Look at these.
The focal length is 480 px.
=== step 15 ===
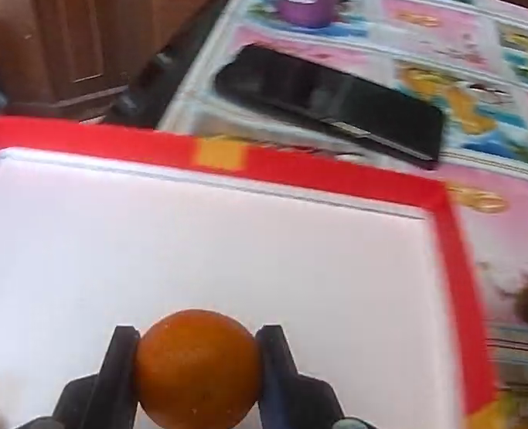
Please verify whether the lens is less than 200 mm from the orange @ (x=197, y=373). yes
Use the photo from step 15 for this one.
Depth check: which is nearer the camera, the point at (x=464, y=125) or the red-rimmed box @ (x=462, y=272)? The red-rimmed box @ (x=462, y=272), it seems.
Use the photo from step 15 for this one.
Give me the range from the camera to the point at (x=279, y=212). Its depth is about 244 mm.
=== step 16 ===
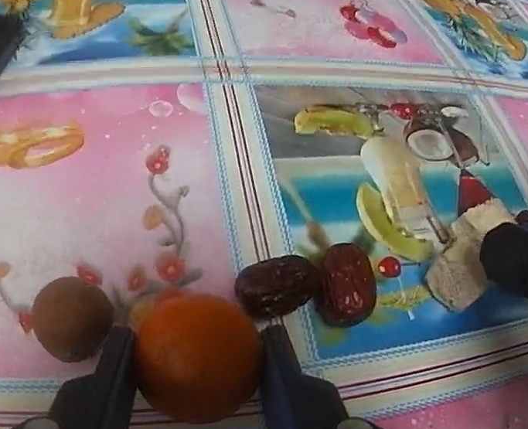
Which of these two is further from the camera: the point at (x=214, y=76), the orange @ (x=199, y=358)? The point at (x=214, y=76) is the farther one.
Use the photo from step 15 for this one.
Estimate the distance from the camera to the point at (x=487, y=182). The camera is 301 mm from the point at (x=487, y=182).
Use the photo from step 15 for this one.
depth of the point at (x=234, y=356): 104 mm.
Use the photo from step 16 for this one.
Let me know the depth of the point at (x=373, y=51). It's about 247 mm away.
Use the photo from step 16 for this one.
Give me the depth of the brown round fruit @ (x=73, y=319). Looks like 114 mm.
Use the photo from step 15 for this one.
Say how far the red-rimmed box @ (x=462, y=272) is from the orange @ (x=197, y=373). 155 mm or so.
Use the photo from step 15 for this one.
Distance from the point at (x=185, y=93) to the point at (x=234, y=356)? That's roughly 247 mm.
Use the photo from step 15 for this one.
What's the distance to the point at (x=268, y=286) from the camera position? 213 mm from the camera.
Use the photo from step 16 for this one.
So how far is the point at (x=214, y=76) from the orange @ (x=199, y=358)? Just about 143 mm.
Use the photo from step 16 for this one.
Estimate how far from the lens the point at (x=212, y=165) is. The point at (x=212, y=165) sits about 179 mm away.
